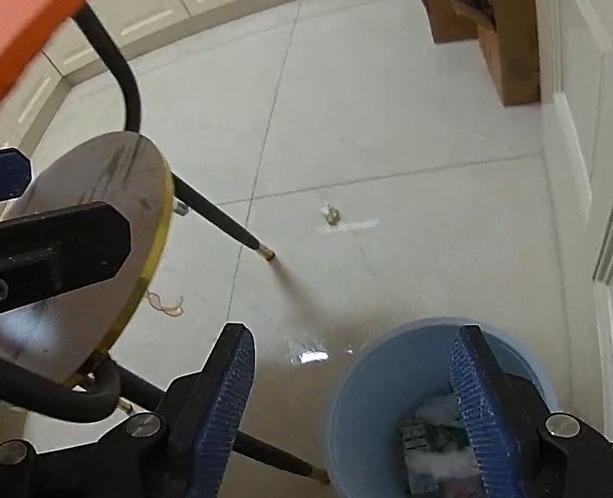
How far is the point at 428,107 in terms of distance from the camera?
3.437ft

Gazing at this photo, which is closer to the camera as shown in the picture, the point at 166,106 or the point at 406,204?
the point at 406,204

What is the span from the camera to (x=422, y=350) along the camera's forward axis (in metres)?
0.557

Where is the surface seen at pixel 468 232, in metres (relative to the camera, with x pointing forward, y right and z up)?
(0.845, 0.307, 0.030)

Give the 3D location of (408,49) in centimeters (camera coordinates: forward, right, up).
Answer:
(118.6, 28.0, 55.7)

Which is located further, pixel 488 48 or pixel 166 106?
pixel 166 106

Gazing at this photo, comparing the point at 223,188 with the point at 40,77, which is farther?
the point at 40,77

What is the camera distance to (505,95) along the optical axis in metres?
0.925

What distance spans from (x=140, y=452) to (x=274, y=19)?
172.8 centimetres

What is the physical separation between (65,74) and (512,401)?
2.436m

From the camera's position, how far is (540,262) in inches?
29.73

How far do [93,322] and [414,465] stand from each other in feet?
1.608

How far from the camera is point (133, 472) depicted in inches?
2.69

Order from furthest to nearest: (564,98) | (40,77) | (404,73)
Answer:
1. (40,77)
2. (404,73)
3. (564,98)

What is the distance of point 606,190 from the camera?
375 millimetres

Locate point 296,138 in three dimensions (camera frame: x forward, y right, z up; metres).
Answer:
(1.159, -0.027, 0.280)

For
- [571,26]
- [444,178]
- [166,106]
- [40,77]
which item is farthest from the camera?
[40,77]

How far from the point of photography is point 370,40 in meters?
1.269

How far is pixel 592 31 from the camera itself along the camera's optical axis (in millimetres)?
326

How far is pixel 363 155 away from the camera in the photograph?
3.429 ft

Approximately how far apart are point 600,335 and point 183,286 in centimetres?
86.4

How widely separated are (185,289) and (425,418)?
618mm

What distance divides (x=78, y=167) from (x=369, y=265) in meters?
0.556
